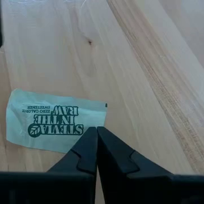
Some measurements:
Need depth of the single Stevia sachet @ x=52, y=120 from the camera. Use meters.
0.110 m
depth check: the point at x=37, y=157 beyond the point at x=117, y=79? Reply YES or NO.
NO
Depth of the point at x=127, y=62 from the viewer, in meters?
0.141 m
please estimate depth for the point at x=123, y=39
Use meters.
0.149 m
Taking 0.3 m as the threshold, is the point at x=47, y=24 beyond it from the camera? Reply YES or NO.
NO
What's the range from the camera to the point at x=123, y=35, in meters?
0.151 m
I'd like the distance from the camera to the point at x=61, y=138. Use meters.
0.107 m
